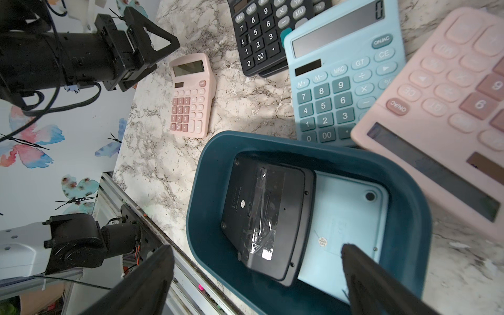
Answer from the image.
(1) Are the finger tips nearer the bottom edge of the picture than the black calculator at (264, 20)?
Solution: Yes
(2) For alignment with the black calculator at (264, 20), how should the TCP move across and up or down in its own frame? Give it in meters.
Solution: 0.014 m to the right and 0.138 m up
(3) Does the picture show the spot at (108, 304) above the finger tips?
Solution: No
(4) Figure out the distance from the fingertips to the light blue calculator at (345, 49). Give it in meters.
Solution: Around 0.221 m
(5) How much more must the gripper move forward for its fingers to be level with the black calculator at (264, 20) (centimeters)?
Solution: Around 24.6 cm
